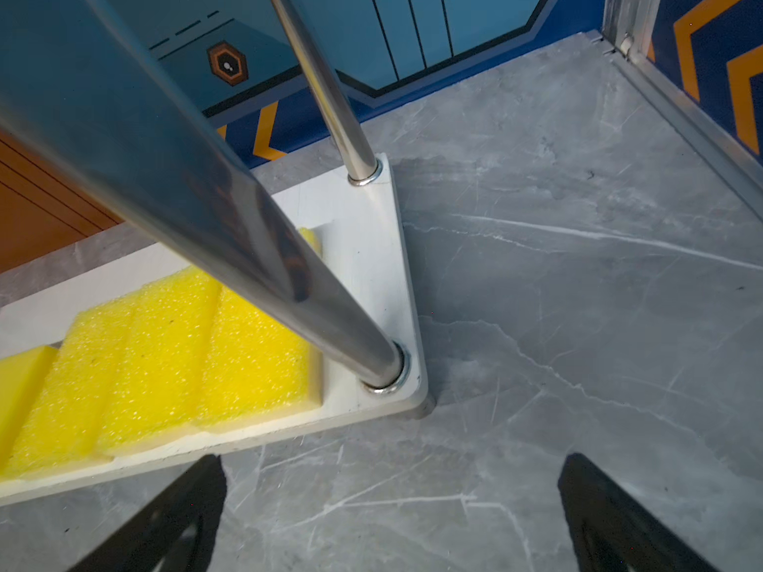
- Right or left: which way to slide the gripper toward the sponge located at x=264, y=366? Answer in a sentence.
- To line up with the sponge located at x=264, y=366, the gripper must shift left.
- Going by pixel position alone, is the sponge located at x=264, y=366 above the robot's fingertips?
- Yes.
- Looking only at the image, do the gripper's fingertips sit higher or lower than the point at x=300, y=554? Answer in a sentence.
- In the image, the gripper's fingertips appear higher than the point at x=300, y=554.
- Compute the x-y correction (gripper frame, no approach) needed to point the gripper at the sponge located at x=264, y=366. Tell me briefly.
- Go 7.1 cm left and 3.4 cm down.
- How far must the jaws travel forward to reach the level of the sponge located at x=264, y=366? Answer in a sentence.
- Along where the gripper points, the separation between its tips and the sponge located at x=264, y=366 is 8.3 cm.
